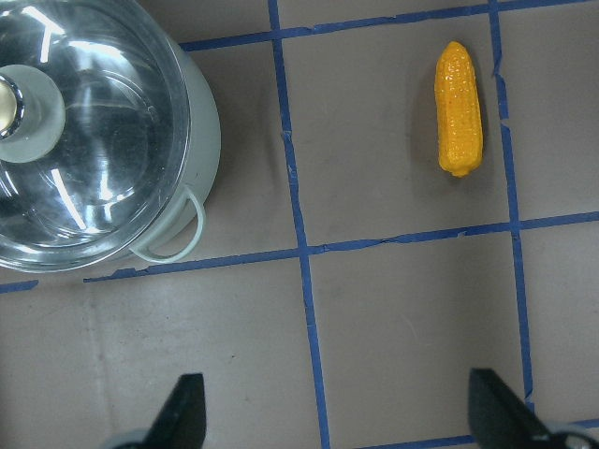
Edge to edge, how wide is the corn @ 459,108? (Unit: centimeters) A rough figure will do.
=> 4cm.
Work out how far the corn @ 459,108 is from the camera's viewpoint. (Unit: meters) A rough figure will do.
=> 0.44m.
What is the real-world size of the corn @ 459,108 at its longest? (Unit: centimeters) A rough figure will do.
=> 14cm.
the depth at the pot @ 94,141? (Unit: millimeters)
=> 371mm.
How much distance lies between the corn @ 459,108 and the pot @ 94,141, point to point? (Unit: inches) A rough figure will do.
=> 14in.
